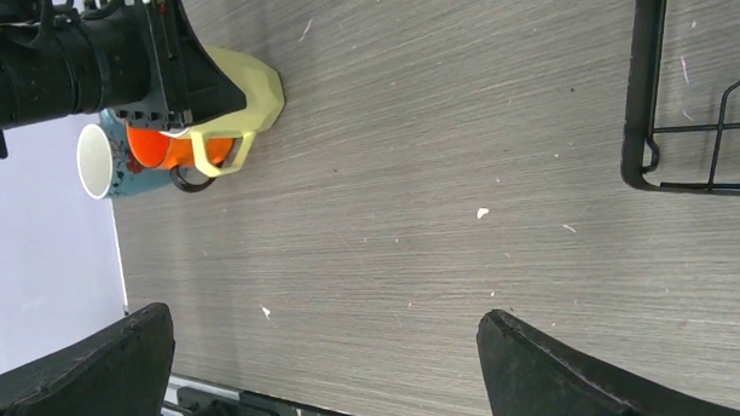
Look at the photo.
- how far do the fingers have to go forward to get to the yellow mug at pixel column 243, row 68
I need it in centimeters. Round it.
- 35 cm
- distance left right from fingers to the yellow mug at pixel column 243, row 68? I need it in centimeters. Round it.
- Left 8 cm
